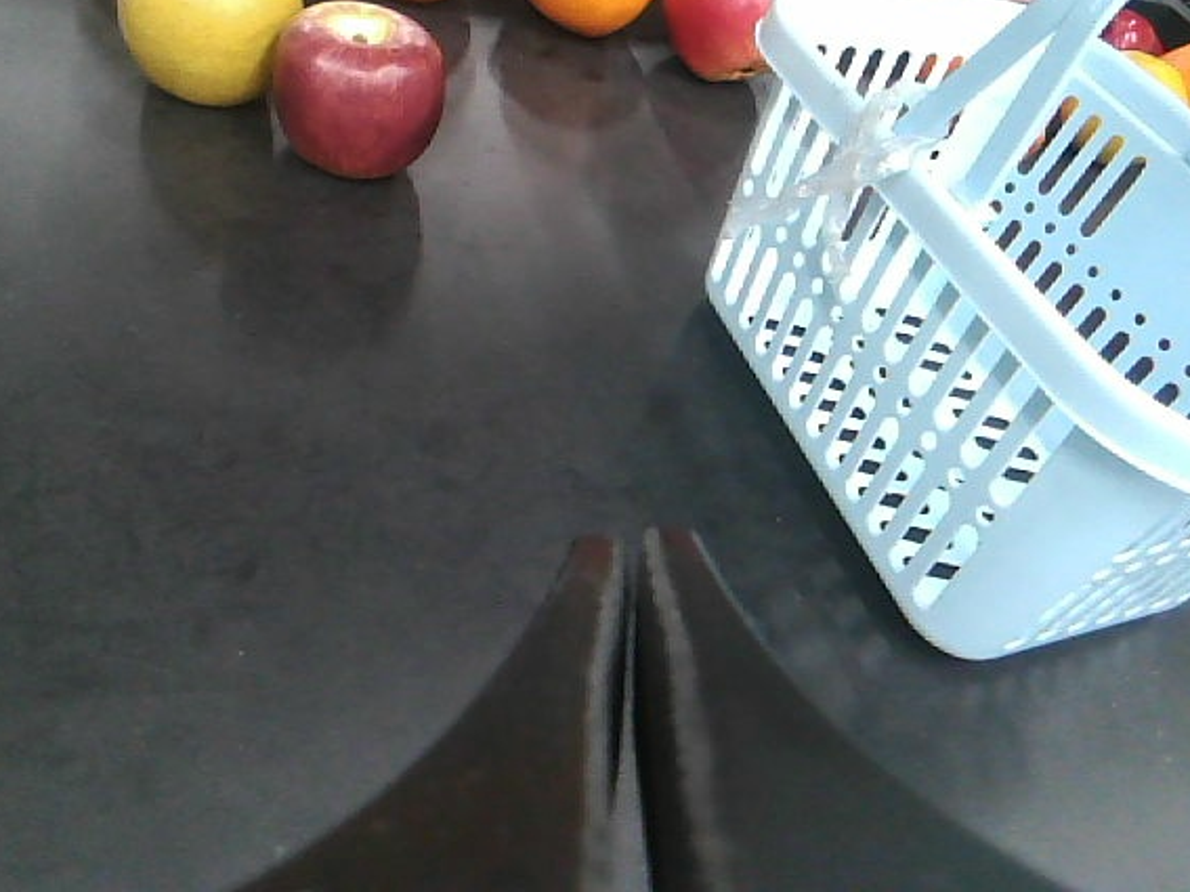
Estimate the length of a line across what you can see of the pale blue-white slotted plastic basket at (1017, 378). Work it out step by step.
Actual size ≈ 23.1 cm
Edges: (1017, 5), (1017, 651)
Size in pixels = 651 - 5 = 646 px
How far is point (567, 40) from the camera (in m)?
0.69
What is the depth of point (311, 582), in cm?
34.6
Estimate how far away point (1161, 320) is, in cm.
47.5
